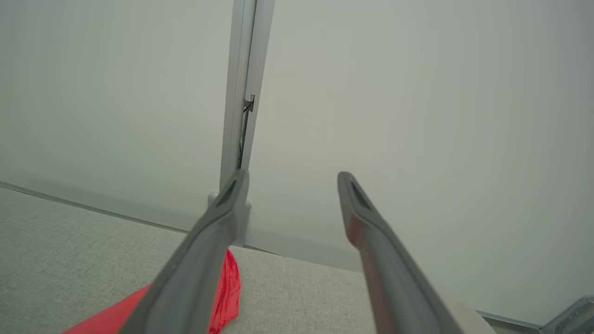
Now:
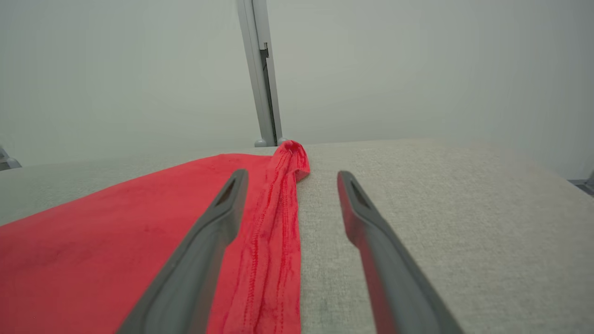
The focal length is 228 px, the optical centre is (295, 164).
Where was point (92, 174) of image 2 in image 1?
out of view
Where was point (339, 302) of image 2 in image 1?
out of view
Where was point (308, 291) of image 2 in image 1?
out of view
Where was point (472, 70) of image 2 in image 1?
[456, 199]
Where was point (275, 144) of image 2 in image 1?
hidden
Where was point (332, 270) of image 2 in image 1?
out of view
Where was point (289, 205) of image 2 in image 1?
out of view
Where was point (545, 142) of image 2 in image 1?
[501, 281]
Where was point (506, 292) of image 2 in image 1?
out of view
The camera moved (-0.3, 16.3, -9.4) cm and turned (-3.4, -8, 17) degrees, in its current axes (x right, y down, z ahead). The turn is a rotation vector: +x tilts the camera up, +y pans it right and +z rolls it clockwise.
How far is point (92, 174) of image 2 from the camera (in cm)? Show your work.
Match in image 1: out of view, so can't triangulate
Depth by eye ≈ 36.0 cm
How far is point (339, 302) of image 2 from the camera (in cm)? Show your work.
Match in image 1: out of view, so can't triangulate
Depth by eye ≈ 15.5 cm
